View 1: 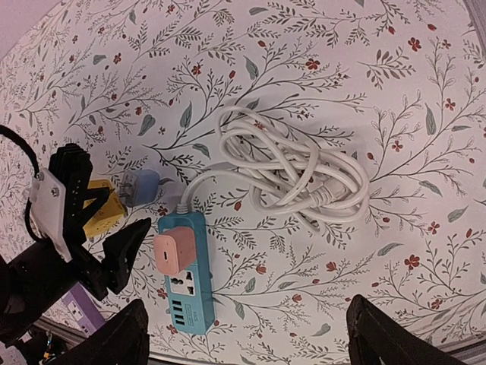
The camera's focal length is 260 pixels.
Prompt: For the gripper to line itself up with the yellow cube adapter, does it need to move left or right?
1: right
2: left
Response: 2

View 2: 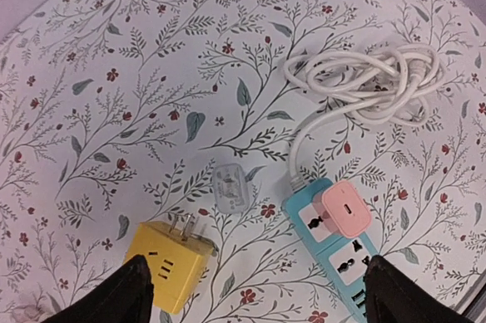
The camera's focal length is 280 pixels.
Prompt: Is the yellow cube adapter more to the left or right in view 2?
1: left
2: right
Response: 1

